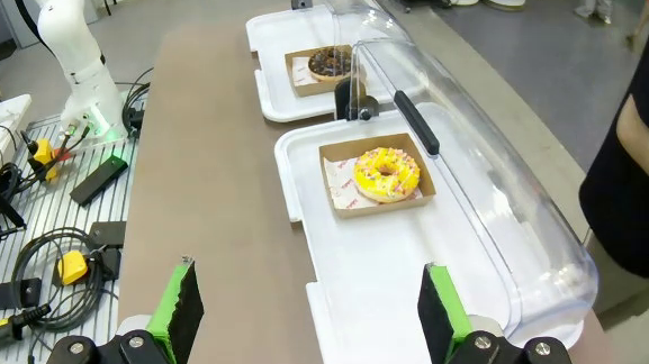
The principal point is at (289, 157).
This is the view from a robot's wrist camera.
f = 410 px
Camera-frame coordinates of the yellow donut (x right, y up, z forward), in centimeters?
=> [13.6, -1.9, 57.1]
